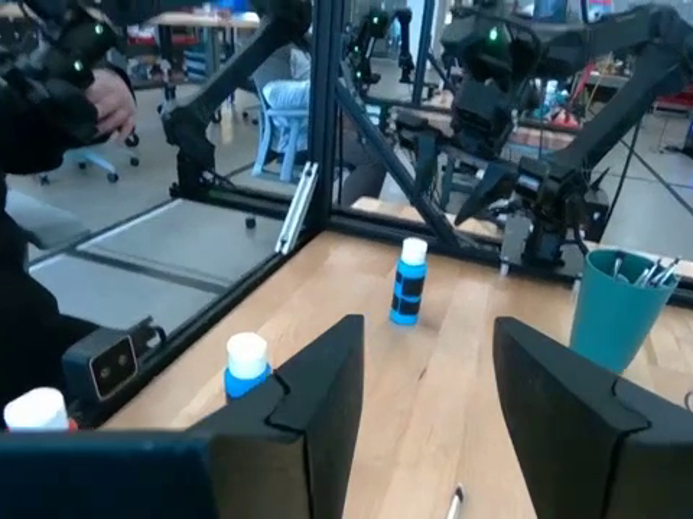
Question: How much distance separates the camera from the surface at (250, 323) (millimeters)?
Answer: About 536 millimeters

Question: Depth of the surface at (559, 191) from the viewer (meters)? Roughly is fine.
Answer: About 0.60 meters

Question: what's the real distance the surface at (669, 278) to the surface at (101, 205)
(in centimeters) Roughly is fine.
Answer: About 310 centimeters

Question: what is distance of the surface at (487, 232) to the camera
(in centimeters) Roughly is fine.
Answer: About 80 centimeters

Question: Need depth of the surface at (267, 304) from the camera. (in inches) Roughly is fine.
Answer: About 22 inches

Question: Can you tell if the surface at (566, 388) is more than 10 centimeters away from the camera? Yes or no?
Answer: No

